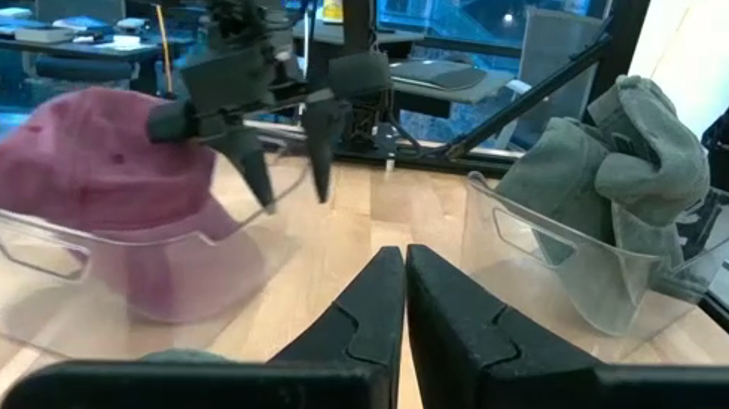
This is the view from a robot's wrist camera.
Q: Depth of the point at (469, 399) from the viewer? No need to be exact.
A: approx. 7 centimetres
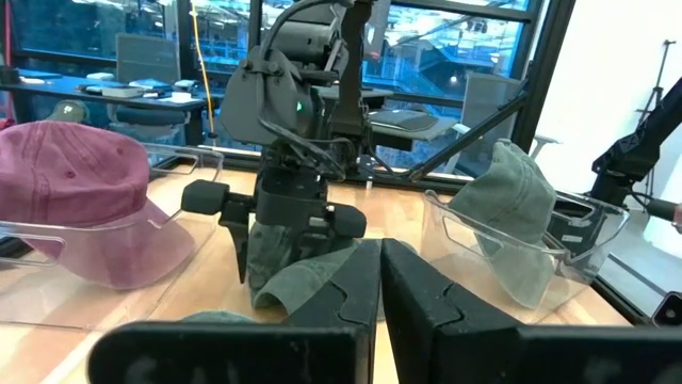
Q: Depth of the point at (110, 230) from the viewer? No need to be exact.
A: approx. 31 centimetres
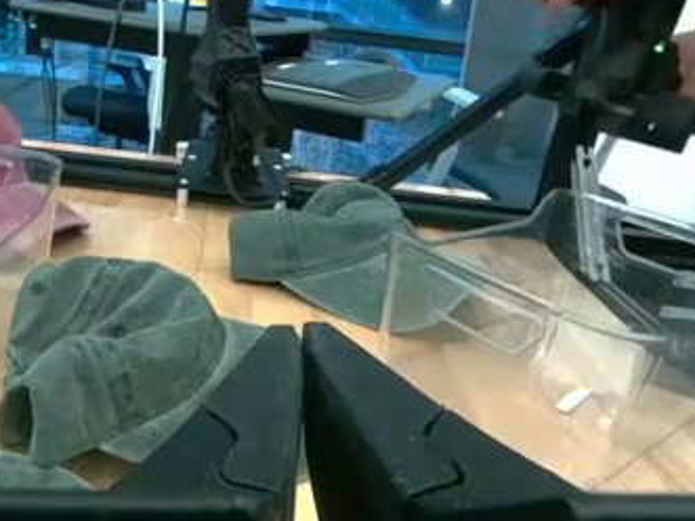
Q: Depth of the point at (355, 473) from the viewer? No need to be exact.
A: approx. 7 centimetres
